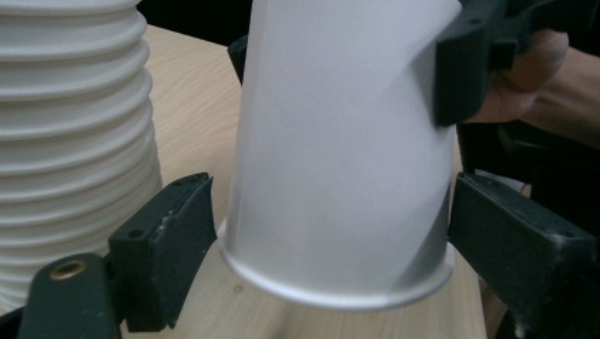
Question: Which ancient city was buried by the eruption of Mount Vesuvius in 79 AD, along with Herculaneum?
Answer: Pompeii was buried by the eruption.

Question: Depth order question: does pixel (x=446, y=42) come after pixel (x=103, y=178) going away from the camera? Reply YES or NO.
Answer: NO.

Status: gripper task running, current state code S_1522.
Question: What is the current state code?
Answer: S_1522

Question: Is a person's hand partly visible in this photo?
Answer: Yes, on the right.

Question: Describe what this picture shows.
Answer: Dark gripper jaws are on either side of an upside-down white cup above a light wooden surface, with a ridged white stack on the left and a person's hand on the right.

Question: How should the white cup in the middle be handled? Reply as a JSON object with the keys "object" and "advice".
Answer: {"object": "white cup", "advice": "Grip it gently on both sides so the wall does not get crushed."}

